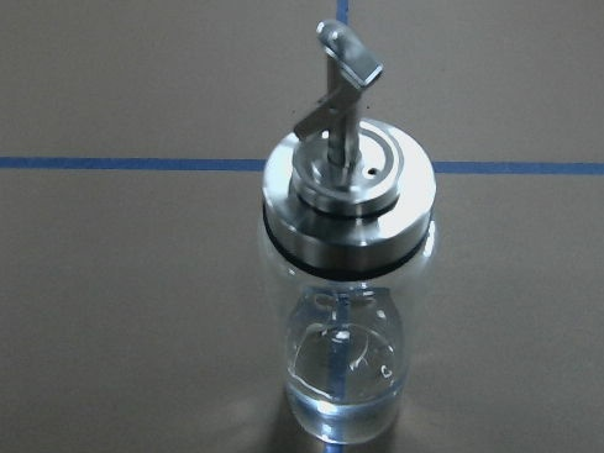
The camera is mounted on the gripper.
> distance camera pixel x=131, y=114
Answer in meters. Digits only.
0.424
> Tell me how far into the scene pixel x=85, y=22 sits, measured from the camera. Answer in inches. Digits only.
19.2
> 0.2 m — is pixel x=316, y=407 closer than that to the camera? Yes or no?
no
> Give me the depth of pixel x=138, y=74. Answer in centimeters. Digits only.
44.9
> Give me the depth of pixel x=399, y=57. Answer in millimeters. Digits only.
450
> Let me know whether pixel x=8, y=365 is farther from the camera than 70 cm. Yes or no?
no
